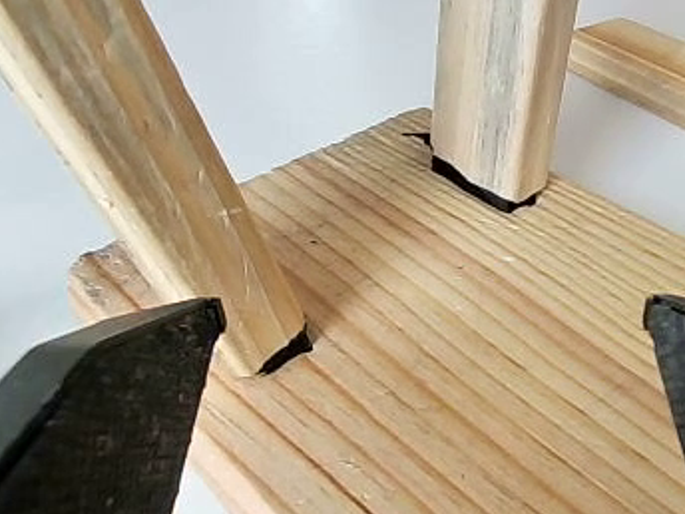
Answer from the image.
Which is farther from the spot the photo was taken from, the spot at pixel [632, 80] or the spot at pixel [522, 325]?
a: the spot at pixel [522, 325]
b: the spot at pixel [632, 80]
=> b
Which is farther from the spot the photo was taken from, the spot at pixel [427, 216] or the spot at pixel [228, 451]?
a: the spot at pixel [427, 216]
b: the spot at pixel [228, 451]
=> a
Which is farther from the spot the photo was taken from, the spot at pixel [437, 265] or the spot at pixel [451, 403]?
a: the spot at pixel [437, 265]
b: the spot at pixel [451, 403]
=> a
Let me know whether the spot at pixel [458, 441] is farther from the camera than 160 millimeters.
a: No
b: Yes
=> a
